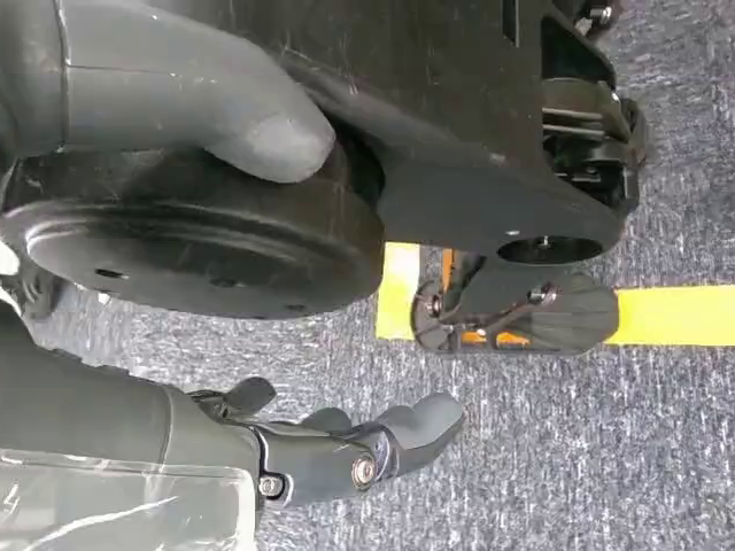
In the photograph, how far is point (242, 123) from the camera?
0.10 metres

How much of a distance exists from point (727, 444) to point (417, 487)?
32.9 centimetres

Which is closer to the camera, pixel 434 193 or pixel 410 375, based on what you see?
pixel 434 193

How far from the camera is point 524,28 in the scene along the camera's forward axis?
189mm

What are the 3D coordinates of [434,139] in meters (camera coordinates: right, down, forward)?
(0.020, -0.041, 0.152)

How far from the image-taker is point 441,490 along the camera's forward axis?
62.2cm

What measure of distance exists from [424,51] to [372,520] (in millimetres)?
637

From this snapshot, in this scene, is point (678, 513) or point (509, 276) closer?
point (509, 276)

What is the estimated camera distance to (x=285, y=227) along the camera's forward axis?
0.385ft

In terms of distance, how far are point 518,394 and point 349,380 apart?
0.23 metres

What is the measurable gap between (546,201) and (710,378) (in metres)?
0.45

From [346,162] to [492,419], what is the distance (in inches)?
21.31

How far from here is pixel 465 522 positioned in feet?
1.97

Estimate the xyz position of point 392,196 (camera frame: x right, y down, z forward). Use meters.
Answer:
(0.009, -0.029, 0.183)

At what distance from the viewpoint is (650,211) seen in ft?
1.90

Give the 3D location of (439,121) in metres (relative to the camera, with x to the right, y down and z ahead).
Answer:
(0.021, -0.046, 0.151)

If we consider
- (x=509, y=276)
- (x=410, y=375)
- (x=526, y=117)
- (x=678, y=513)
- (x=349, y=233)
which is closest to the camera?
(x=349, y=233)

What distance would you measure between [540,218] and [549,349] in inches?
16.65

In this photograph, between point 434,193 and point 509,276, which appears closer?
point 434,193

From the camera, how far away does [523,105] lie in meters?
0.18

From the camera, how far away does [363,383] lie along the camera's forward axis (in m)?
0.71

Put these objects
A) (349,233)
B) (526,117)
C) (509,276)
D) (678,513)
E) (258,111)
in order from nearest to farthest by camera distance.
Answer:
1. (258,111)
2. (349,233)
3. (526,117)
4. (509,276)
5. (678,513)

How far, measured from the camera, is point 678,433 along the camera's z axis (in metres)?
0.53
